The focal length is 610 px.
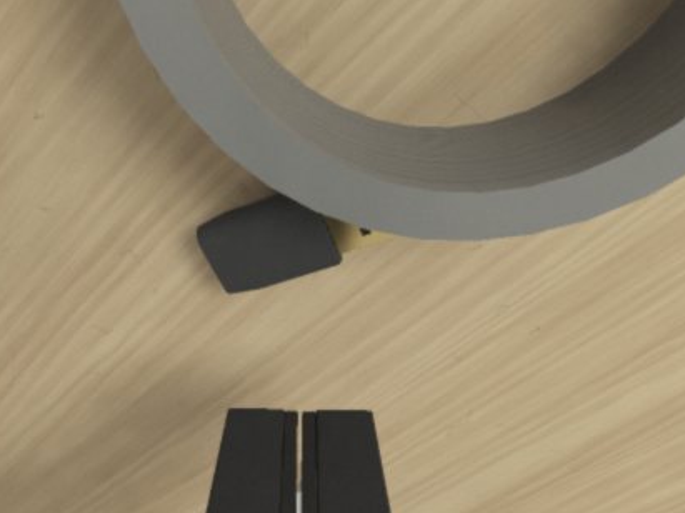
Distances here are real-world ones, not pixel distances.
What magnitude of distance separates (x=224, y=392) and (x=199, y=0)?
93 mm

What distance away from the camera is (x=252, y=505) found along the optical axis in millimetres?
83

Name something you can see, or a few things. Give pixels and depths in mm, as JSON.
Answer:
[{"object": "USB stick", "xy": [277, 242], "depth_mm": 109}]

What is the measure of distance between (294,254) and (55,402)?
2.98 inches

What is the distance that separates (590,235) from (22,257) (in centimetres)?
11.2

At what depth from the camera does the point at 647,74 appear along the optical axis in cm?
9.2

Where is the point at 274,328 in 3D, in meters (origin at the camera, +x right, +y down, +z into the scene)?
(-0.015, 0.016, 0.130)

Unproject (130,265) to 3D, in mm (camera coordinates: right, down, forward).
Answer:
(-43, 2, 120)

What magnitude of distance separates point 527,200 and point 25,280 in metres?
0.098

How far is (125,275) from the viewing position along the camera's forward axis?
12.1 cm

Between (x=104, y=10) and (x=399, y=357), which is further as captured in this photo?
(x=399, y=357)

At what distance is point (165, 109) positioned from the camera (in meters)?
0.102

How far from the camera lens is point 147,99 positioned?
0.101 m

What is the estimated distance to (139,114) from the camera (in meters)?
0.102

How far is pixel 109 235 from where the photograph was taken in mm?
116

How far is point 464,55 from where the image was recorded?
9.9 centimetres
